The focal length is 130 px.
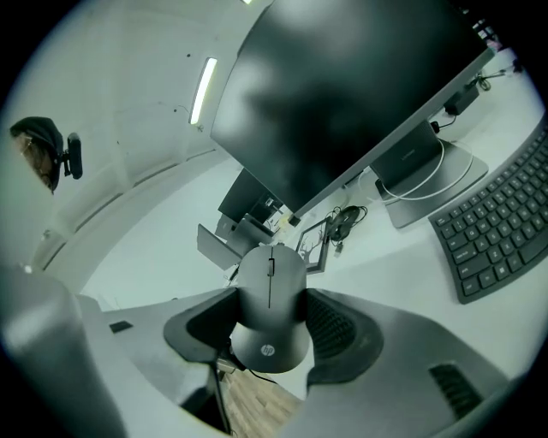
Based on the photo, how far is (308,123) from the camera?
17.7cm

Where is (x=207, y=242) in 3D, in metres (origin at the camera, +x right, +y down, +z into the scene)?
(-0.432, 0.134, 0.781)

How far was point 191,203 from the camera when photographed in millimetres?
2276

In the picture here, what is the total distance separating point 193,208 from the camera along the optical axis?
88.50 inches

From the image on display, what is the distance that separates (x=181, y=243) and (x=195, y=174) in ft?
5.71

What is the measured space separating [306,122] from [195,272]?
7.201 feet

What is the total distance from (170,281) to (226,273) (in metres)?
0.86

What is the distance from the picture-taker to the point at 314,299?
77 mm

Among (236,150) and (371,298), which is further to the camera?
(236,150)

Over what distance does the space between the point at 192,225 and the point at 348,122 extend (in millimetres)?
2485

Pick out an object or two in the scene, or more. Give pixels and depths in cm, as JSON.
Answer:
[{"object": "dark grey mouse", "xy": [271, 307], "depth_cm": 8.0}]

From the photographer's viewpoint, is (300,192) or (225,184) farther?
(225,184)

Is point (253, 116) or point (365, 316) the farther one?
point (253, 116)

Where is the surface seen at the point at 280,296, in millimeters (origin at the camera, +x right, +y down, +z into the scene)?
(5, 53, 84)

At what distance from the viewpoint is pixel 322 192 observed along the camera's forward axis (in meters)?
0.24

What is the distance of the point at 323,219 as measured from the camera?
1.429 ft

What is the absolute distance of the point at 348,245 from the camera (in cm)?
28.0

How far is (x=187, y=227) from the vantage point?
2.01 m
